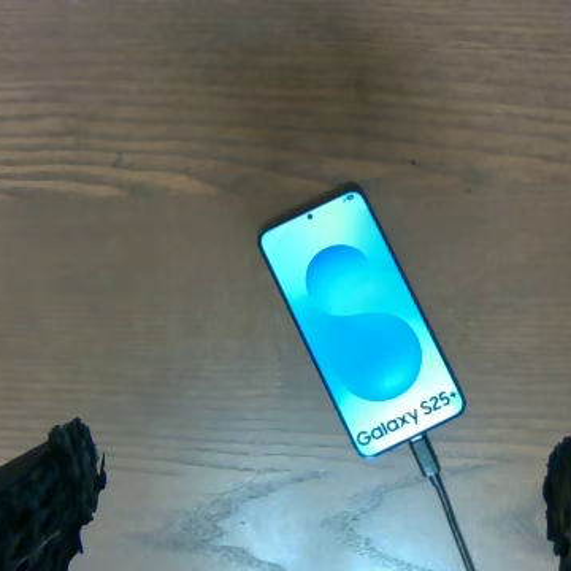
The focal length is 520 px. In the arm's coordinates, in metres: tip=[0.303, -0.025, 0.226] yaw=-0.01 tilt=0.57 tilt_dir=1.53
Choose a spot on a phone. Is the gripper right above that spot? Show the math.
Phone: at (379, 362)
Where the gripper would land: (312, 380)
Error right in the picture ~ 0.041 m
Error up in the picture ~ 0.011 m
Picture right, in the arm's axes = (cos(yaw), sin(yaw)) = (cos(-0.01), sin(-0.01)) = (1.000, -0.010)
Picture up, in the arm's axes = (-sin(yaw), cos(yaw)) = (0.010, 1.000)
Move = error right * picture right + error up * picture up = 0.041 * (1.000, -0.010) + 0.011 * (0.010, 1.000) = (0.041, 0.011) m
New position = tip + move = (0.303, -0.025) + (0.041, 0.011) = (0.344, -0.014) m
Length of the move = sqrt(0.041**2 + 0.011**2) = 0.042 m
Lined up (within 0.02 m)? 0.042 >= 0.02, so no
